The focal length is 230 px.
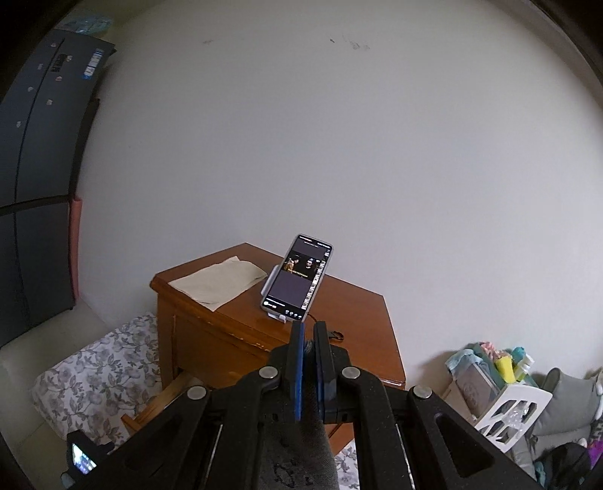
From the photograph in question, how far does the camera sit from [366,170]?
2.009 feet

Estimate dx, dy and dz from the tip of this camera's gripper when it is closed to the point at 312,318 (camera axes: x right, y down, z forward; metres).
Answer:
(0.013, 0.067, 0.313)

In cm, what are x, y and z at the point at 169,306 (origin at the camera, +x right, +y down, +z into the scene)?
(-26.4, 7.9, 38.8)

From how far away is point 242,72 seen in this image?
59.4cm

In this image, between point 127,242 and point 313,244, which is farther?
point 127,242

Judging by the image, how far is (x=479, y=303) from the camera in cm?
61.8

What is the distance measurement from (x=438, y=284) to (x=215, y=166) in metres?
0.832

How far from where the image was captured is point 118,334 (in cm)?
69.1

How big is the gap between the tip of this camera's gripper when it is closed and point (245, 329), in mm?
235

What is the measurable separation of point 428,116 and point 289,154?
45.5 cm

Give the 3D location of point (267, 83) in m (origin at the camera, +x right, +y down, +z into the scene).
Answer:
(-0.128, -0.610, 0.594)

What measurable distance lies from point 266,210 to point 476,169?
2.254 ft

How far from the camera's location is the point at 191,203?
75.4 cm

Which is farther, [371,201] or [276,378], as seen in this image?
[371,201]

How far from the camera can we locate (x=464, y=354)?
0.591 meters

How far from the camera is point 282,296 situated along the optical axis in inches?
15.21

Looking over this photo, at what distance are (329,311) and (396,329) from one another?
1.158ft

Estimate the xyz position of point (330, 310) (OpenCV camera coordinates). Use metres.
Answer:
(0.054, 0.096, 0.489)

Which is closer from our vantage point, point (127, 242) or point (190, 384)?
point (190, 384)

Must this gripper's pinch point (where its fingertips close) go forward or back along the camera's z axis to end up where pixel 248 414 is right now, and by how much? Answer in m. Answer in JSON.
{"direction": "back", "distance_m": 0.072}

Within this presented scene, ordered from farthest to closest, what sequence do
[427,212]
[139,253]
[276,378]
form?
1. [139,253]
2. [427,212]
3. [276,378]

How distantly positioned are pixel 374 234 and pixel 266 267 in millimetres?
322

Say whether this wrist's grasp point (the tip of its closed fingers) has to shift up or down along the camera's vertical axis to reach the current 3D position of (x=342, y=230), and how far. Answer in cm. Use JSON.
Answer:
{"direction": "up", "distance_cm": 14.0}

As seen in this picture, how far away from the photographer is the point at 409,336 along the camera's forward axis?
0.698 m

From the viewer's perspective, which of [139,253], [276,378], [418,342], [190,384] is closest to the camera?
[276,378]

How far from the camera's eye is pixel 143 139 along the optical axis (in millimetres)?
740

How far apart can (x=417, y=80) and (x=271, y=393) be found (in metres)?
0.844
